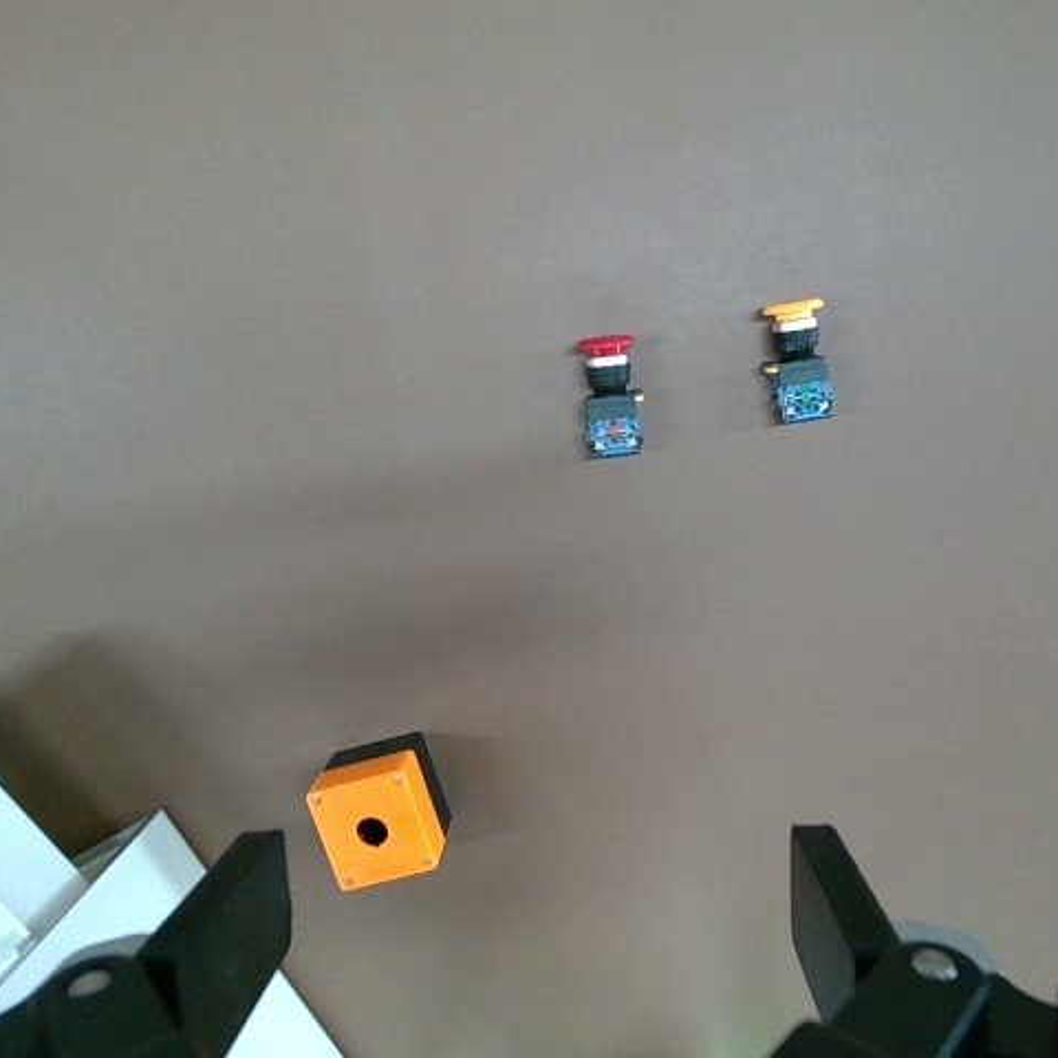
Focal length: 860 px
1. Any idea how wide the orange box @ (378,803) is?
Measured across, the orange box @ (378,803) comes to 8.7cm.
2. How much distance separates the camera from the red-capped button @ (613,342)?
Relative to the camera, the red-capped button @ (613,342) sits at a depth of 55.1cm.
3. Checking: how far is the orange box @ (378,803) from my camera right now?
Measured from the camera, the orange box @ (378,803) is 57.9cm away.
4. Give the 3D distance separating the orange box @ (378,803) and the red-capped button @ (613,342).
Measured point to point, the orange box @ (378,803) and the red-capped button @ (613,342) are 34.7cm apart.
